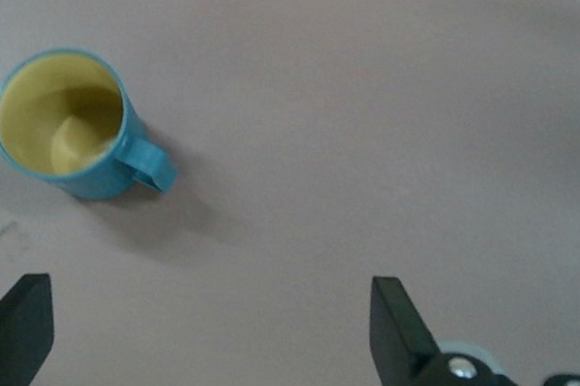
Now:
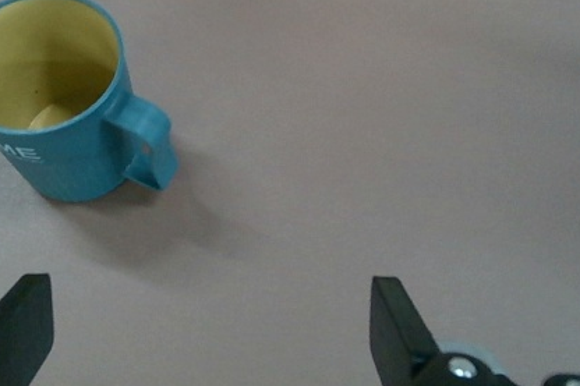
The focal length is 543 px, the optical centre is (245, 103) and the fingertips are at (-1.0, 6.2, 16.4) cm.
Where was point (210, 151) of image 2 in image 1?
[205, 152]
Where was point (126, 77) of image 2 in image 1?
[129, 119]
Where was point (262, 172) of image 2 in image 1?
[249, 170]
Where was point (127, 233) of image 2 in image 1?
[139, 223]
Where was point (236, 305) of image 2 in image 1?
[229, 282]
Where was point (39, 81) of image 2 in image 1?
[59, 103]
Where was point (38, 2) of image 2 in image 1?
[54, 59]
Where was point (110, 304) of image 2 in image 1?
[129, 280]
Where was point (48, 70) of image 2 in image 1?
[65, 95]
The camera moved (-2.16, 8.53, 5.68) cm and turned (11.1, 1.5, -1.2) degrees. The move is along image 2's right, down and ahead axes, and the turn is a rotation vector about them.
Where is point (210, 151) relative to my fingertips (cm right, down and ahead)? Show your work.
Same point in image 1: (205, 152)
Lens distortion: small
Corrected for the turn = (205, 152) rotated by (-11.1, -1.5, 1.2) degrees = (187, 261)
Shift in y = 261 − 151 = 110 px
Pixels from centre = 261 − 103 = 158 px
Depth = (focal length × move down − pixels from centre × move ahead) / shift = (543 × 8.53 − 158 × 5.68) / 110 = (4631.79 − 897.44) / 110 = 3734.35 / 110 = 33.9 cm
Right of the camera = (x − centre x) × depth / focal length = (210 − 245) × 33.9 / 543 = -2.2 cm
Down from the camera = (y − centre y) × depth / focal length = (151 − 103) × 33.9 / 543 = 3.0 cm
From the fingertips = (right, down, depth) − fingertips = (-2.2, 3.0, 33.9) − (-1.0, 6.2, 16.4) = (-1.2, -3.2, 17.5) cm
Would the fingertips close on that exact spot? no
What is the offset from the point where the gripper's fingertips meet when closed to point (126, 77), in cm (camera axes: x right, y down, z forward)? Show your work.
Same point in image 1: (129, 119)
Lens distortion: small
Corrected for the turn = (129, 119) rotated by (-11.1, -1.5, 1.2) degrees = (110, 224)
Shift in y = 224 − 77 = 147 px
Pixels from centre = 224 − 103 = 121 px
Depth = (focal length × move down − pixels from centre × move ahead) / shift = (543 × 8.53 − 121 × 5.68) / 147 = (4631.79 − 687.28) / 147 = 3944.51 / 147 = 26.8 cm
Right of the camera = (x − centre x) × depth / focal length = (126 − 245) × 26.8 / 543 = -5.9 cm
Down from the camera = (y − centre y) × depth / focal length = (77 − 103) × 26.8 / 543 = -1.3 cm
From the fingertips = (right, down, depth) − fingertips = (-5.9, -1.3, 26.8) − (-1.0, 6.2, 16.4) = (-4.9, -7.5, 10.4) cm
Would the fingertips close on that exact spot? no
